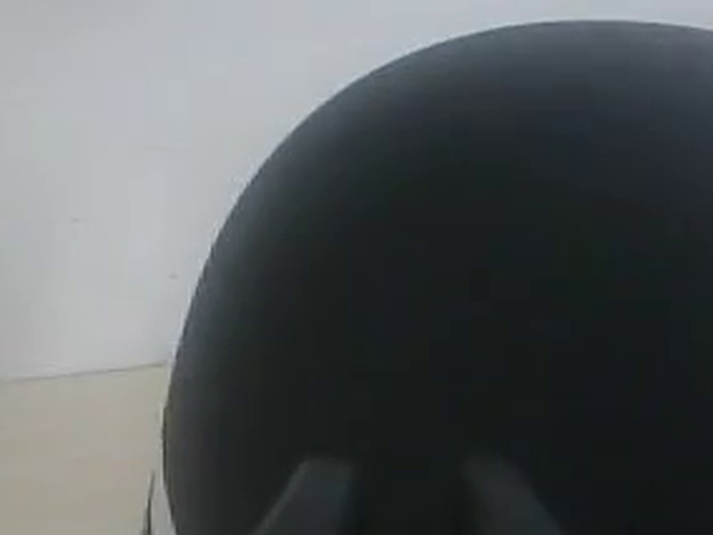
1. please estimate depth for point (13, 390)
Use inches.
29.2 in
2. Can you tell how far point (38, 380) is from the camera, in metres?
0.749 m
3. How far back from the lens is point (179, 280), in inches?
28.9 in
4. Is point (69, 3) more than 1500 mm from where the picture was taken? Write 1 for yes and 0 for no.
0
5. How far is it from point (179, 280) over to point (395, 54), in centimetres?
18.5 cm
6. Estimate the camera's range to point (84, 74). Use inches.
24.6 in
